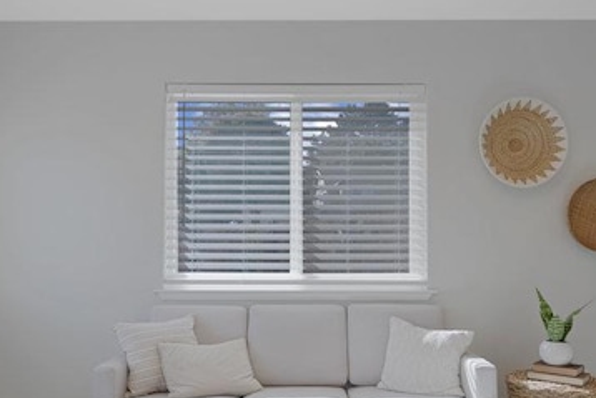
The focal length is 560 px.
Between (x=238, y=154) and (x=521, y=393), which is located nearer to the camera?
(x=521, y=393)

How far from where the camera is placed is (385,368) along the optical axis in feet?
10.1

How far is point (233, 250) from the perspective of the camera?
3.71m

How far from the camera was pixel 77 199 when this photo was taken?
3.65 m

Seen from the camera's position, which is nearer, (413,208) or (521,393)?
(521,393)

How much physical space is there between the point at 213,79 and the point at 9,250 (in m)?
1.74

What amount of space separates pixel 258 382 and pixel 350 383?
55 cm

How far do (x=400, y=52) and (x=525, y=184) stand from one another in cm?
117

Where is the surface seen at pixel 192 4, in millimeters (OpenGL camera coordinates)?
(-662, 1208, -3643)

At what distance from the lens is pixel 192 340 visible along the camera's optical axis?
3.13m

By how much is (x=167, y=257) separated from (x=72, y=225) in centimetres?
64

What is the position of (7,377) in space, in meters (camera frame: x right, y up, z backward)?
(-1.88, -1.15, -3.50)

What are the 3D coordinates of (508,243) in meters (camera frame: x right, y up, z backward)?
(1.37, -0.30, -3.59)

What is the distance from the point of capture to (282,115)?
3.80m

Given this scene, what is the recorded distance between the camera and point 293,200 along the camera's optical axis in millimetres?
3726

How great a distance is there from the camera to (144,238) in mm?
3626

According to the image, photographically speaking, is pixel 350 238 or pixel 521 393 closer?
pixel 521 393

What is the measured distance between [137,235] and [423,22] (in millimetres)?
2324

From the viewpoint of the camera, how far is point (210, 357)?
2.96 m

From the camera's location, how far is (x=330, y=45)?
377 cm

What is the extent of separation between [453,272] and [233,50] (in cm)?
204
